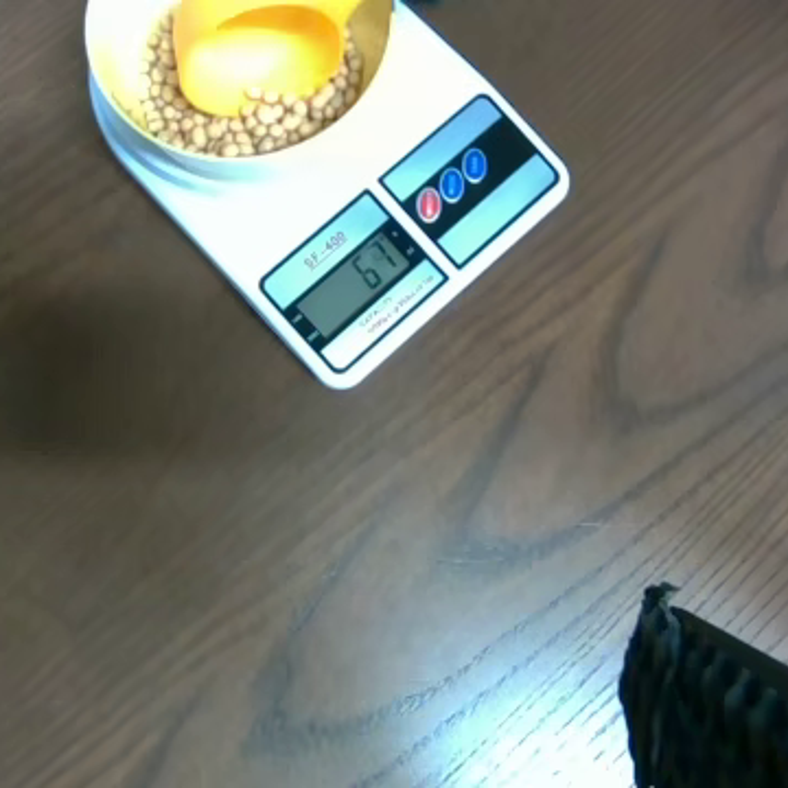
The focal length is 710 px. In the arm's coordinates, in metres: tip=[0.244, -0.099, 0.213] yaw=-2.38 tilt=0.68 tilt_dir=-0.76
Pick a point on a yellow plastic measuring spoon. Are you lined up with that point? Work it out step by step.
Yellow plastic measuring spoon: at (265, 44)
Where the gripper would land if it went straight down: (308, 583)
Offset right in the image ≈ -0.020 m
Offset up in the image ≈ 0.227 m
Image right, in the arm's axes = (cos(yaw), sin(yaw)) = (cos(-2.38), sin(-2.38)) = (-0.724, -0.690)
Image up, in the arm's axes = (-sin(yaw), cos(yaw)) = (0.690, -0.724)
Move = offset right × image right + offset up × image up = -0.020 × (-0.724, -0.690) + 0.227 × (0.690, -0.724) = (0.171, -0.151) m
Target = tip + move = (0.244, -0.099) + (0.171, -0.151) = (0.415, -0.250) m
Distance to move = √(0.171² + (-0.151)²) = 0.228 m
Lined up (within 0.02 m)? 0.228 ≥ 0.02, so no
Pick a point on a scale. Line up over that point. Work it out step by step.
Scale: at (353, 230)
Where the gripper would land if it went straight down: (308, 583)
Offset right in the image ≈ 0.018 m
Offset up in the image ≈ 0.154 m
Image right, in the arm's axes = (cos(yaw), sin(yaw)) = (cos(-2.38), sin(-2.38)) = (-0.724, -0.690)
Image up, in the arm's axes = (-sin(yaw), cos(yaw)) = (0.690, -0.724)
Move = offset right × image right + offset up × image up = 0.018 × (-0.724, -0.690) + 0.154 × (0.690, -0.724) = (0.093, -0.124) m
Target = tip + move = (0.244, -0.099) + (0.093, -0.124) = (0.337, -0.223) m
Distance to move = √(0.093² + (-0.124)²) = 0.155 m
Lined up before moving (within 0.02 m)? 0.155 ≥ 0.02, so no
